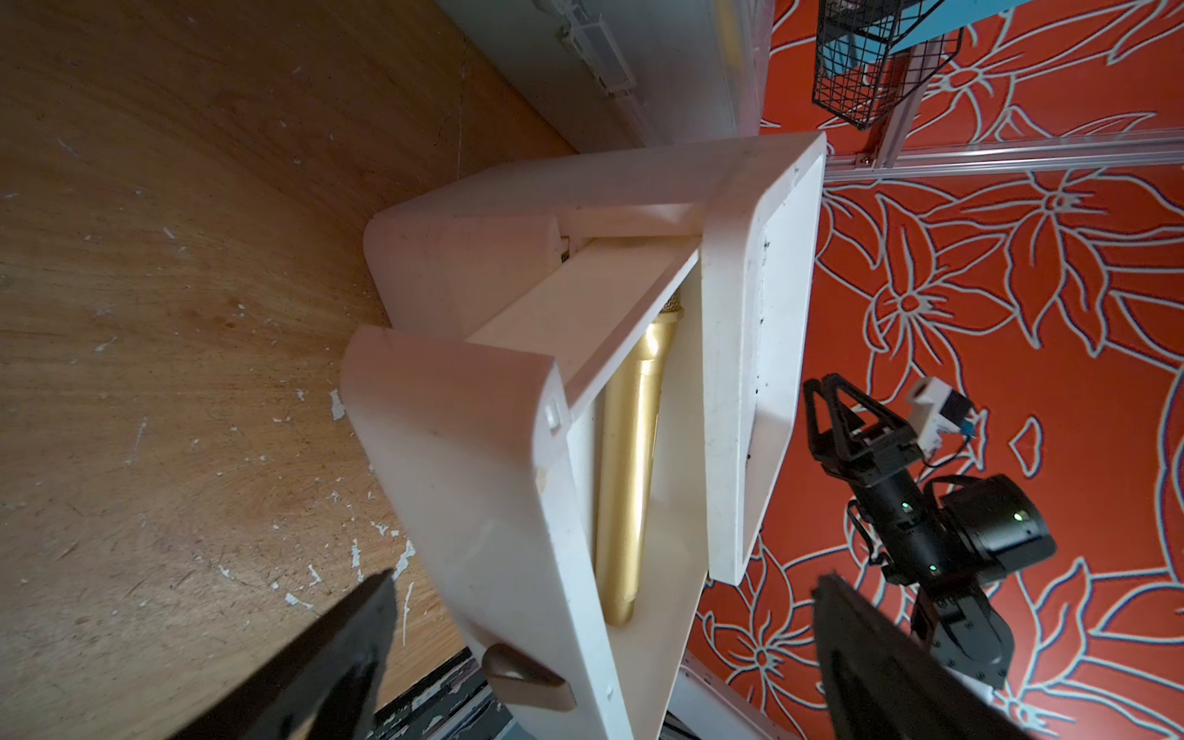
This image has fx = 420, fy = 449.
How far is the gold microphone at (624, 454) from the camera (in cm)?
25.8
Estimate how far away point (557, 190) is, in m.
0.26
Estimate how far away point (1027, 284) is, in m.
0.66
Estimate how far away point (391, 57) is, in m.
0.29
